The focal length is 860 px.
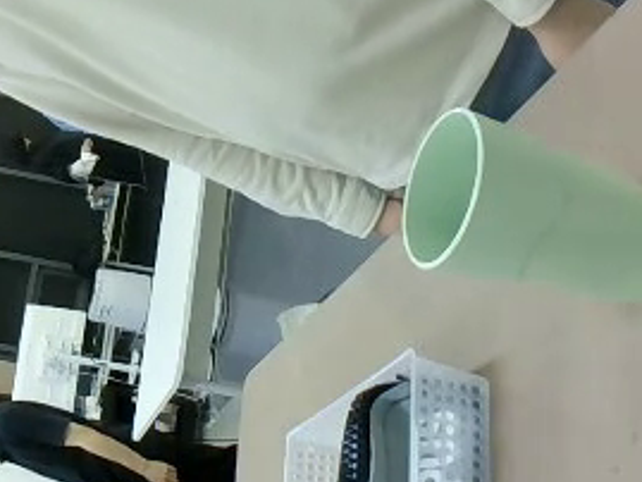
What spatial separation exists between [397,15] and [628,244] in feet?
1.232

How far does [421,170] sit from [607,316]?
0.537 ft

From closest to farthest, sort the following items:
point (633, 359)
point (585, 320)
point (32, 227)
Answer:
point (633, 359) → point (585, 320) → point (32, 227)

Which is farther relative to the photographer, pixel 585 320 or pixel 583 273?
pixel 585 320

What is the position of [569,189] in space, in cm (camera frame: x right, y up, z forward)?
(13.0, 2.9, 44.0)

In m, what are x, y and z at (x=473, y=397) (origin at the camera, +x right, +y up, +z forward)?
(0.120, -0.119, 0.656)

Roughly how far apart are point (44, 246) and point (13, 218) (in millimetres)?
306

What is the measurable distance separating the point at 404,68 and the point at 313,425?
0.352m

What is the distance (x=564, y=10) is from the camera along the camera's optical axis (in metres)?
0.694

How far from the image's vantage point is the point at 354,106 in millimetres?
812

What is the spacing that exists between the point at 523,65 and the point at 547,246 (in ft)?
1.366

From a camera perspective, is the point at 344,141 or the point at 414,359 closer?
the point at 414,359

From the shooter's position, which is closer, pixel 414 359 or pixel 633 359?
pixel 633 359

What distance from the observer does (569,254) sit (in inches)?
17.69

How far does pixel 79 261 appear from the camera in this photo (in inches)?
237.89

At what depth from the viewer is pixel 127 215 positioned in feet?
19.913

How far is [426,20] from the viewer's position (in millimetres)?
764

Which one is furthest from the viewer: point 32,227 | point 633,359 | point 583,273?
point 32,227

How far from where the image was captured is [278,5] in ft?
2.395

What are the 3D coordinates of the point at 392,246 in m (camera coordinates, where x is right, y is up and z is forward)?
(0.076, -0.006, 0.911)

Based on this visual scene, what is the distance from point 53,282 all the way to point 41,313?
663 millimetres

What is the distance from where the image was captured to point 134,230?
609.6 cm

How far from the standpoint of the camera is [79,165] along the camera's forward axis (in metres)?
5.867
